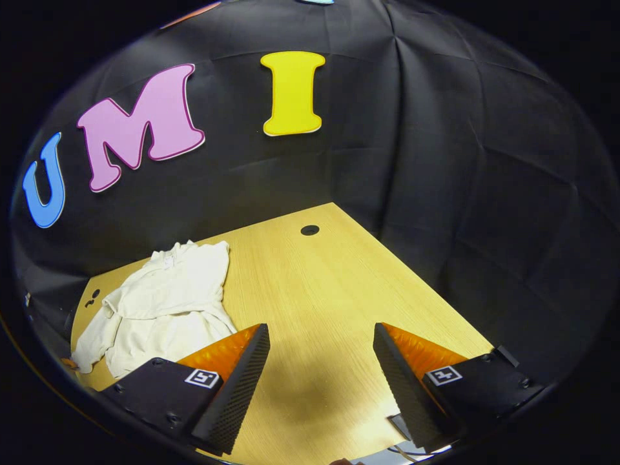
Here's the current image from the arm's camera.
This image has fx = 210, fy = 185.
[request] depth of the spot at pixel 319,119
[metres] Answer in a sentence.
[reply] The depth of the spot at pixel 319,119 is 0.512 m.
[request] Seen from the camera, which is farther off, the spot at pixel 301,188 or the spot at pixel 172,354? Answer in a sentence.
[reply] Out of the spot at pixel 301,188 and the spot at pixel 172,354, the one further from the camera is the spot at pixel 301,188.
[request] Please compute the straight-line distance between the spot at pixel 172,354 and the spot at pixel 156,344. [metres] Answer in a sentence.
[reply] Measured in 3D, the distance from the spot at pixel 172,354 to the spot at pixel 156,344 is 0.049 m.
[request] Taking 0.5 m as the threshold, is the spot at pixel 156,344 beyond it from the camera?
[reply] no
[request] Estimate depth: the spot at pixel 449,330. [metres] Answer in a sentence.
[reply] The camera sees the spot at pixel 449,330 at a depth of 0.265 m.
[request] What's the camera depth reading for the spot at pixel 391,292 (metres)? Answer in a sentence.
[reply] The distance from the camera to the spot at pixel 391,292 is 0.374 m.
[request] Where along the depth axis is the spot at pixel 258,99, counting from the camera (metres)? Answer in a sentence.
[reply] The spot at pixel 258,99 has a depth from the camera of 0.413 m.
